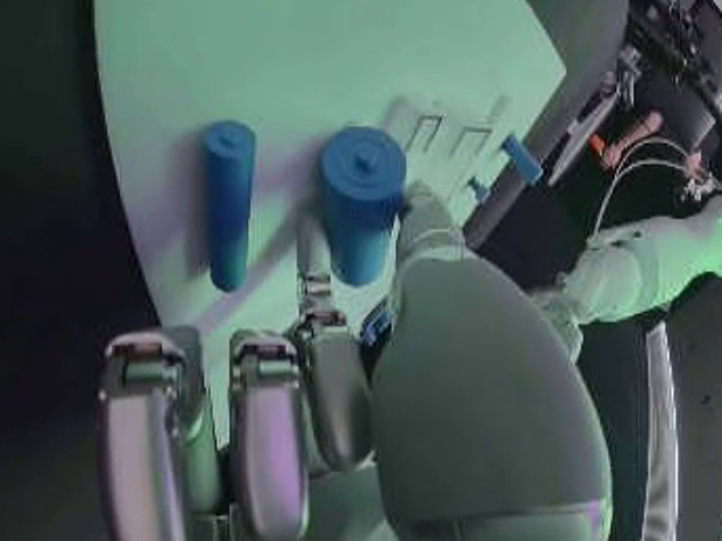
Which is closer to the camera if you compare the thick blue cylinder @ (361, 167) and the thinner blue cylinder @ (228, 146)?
the thinner blue cylinder
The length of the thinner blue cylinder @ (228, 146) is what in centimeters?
about 4.9 centimeters
